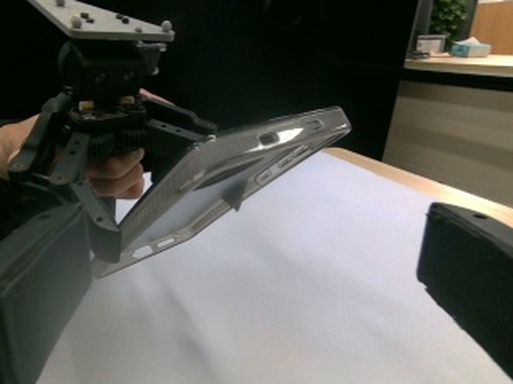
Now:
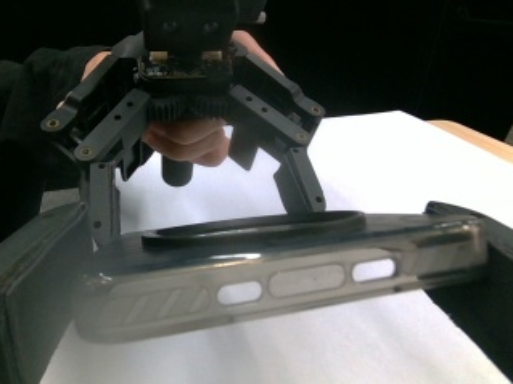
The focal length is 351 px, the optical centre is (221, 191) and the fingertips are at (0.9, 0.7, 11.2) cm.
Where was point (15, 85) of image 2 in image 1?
out of view
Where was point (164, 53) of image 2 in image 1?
[91, 102]
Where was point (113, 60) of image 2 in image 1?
[48, 114]
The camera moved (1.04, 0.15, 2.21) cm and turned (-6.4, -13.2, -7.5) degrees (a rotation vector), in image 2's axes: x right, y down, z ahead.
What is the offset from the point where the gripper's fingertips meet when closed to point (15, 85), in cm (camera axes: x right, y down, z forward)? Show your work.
Same point in image 1: out of view, so can't triangulate
Depth ≈ 27.6 cm
Right of the camera ≈ -16.4 cm
Down from the camera ≈ -8.4 cm
Offset = (right, down, depth) - fingertips = (-16.4, -8.4, 27.6) - (0.9, 0.7, 11.2) = (-17.3, -9.1, 16.4) cm
Would the fingertips close on that exact spot? no
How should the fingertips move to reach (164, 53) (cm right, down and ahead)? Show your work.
Same point in image 1: (91, 102)
Lens distortion: small
Without the rotation = (91, 102) rotated by (6.4, 13.2, 7.5) degrees = (189, 54)
Disparity in x = 189 - 164 = 25 px
Pixels from centre = 189 - 221 = -32 px
Depth = (focal length · move right - pixels from centre · move ahead) / disparity = (351 · 1.04 - (-32) · 2.21) / 25 = (365.04 - (-70.72)) / 25 = 435.76 / 25 = 17.4 cm
Right of the camera = (x - centre x) · depth / focal length = (164 - 221) · 17.4 / 351 = -2.8 cm
Down from the camera = (y - centre y) · depth / focal length = (53 - 191) · 17.4 / 351 = -6.8 cm
Offset = (right, down, depth) - fingertips = (-2.8, -6.8, 17.4) - (0.9, 0.7, 11.2) = (-3.7, -7.5, 6.2) cm
Would the fingertips close on that exact spot? no
